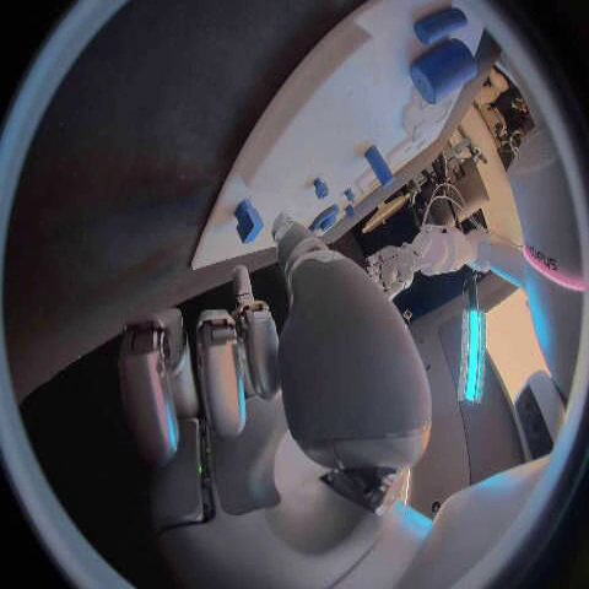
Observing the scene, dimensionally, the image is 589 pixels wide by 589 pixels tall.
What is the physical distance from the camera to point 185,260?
16.0 centimetres

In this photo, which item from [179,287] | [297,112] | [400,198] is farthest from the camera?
[400,198]

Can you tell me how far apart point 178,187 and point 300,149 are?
86mm

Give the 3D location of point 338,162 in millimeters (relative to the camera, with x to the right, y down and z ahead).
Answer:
(49, -107, 143)

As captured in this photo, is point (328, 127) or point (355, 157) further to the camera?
point (355, 157)

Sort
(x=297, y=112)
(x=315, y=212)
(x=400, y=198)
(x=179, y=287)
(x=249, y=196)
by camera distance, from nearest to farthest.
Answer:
(x=297, y=112), (x=249, y=196), (x=179, y=287), (x=315, y=212), (x=400, y=198)

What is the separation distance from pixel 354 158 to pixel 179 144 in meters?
0.166

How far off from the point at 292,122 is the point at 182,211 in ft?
0.304

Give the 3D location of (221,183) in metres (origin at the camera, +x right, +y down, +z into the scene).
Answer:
(-0.052, -0.068, 0.108)

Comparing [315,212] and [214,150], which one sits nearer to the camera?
[214,150]

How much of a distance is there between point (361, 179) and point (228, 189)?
0.230 meters

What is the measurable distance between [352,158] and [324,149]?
58 mm

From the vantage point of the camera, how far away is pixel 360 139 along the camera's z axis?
0.391 feet

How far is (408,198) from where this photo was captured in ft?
4.107

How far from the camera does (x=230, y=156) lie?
0.092 m

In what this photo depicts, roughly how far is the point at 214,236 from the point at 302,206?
0.128 meters

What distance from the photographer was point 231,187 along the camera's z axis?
0.109 m

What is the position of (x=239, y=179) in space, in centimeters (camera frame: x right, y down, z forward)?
(-3.7, -6.8, 10.8)

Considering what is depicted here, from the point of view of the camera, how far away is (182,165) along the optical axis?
0.242 feet

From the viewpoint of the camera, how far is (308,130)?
0.088 metres

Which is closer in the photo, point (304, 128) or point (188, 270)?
point (304, 128)

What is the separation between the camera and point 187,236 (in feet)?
0.429

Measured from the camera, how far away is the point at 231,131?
77mm
